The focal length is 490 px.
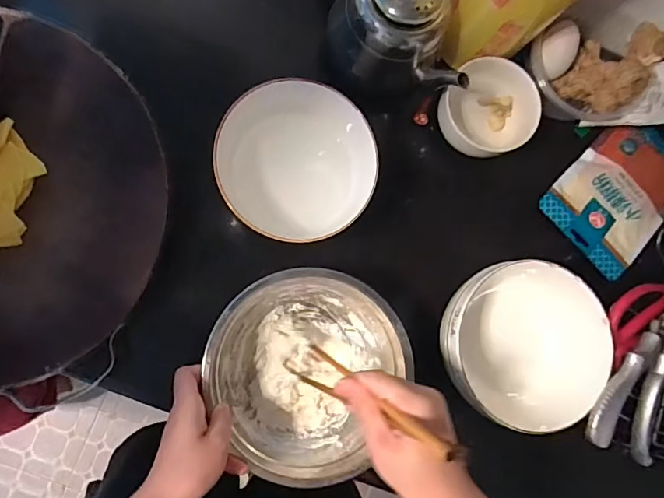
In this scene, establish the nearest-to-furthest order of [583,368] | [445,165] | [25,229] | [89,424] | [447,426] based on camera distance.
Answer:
[447,426]
[25,229]
[583,368]
[445,165]
[89,424]

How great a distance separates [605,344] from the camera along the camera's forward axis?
19.03 inches

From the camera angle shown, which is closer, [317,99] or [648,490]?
[317,99]

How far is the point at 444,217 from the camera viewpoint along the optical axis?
0.60 meters

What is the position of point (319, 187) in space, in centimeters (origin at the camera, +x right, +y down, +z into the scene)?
(-1.4, -6.3, 50.2)

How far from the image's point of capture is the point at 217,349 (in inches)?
17.43

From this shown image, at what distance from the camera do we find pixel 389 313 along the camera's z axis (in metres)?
0.47

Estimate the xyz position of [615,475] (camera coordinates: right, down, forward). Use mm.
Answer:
(329, 265, 598)

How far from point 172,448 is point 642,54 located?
591 mm

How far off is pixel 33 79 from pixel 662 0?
2.104ft

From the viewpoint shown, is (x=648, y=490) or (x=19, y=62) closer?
(x=19, y=62)

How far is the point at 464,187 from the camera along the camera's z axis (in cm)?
60.8

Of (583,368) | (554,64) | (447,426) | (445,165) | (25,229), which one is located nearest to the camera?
(447,426)

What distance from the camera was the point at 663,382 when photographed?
508 mm

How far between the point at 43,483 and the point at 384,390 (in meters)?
1.13

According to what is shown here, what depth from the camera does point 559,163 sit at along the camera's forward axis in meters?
0.60

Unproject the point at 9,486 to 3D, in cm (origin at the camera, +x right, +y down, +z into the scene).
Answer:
(-76.2, 56.3, 109.0)

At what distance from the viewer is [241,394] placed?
0.48 m

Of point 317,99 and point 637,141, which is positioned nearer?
point 317,99

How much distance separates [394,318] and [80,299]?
0.990 feet

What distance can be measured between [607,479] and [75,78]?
73.9 cm

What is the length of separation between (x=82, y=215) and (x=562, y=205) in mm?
521

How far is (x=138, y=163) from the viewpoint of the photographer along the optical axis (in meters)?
0.47
